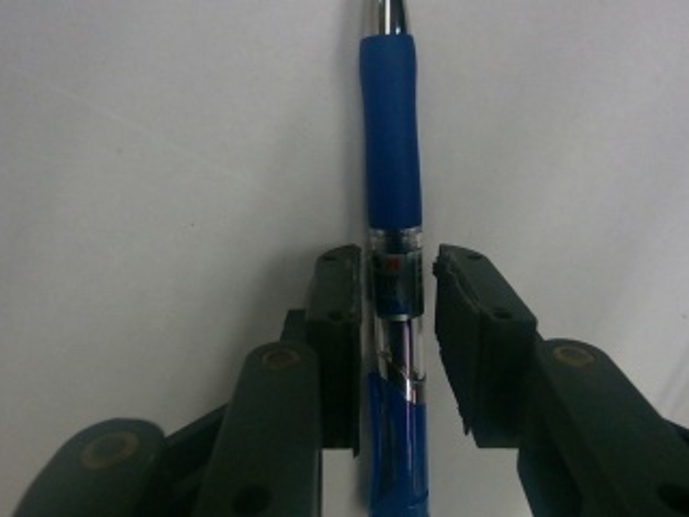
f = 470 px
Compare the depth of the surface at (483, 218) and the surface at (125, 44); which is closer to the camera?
The nearer one is the surface at (125, 44).
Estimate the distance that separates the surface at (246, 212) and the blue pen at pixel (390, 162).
It's about 3.3 cm.
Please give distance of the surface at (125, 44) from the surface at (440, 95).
I'd say 6.5 cm.
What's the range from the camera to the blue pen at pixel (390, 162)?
It's 9.2 cm away.
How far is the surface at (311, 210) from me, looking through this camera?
Somewhere near 10.4 cm.
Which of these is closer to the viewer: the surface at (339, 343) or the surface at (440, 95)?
The surface at (339, 343), it seems.
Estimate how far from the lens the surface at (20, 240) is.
Estimated at 9.2 cm.
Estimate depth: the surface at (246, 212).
Its depth is about 10.1 cm.
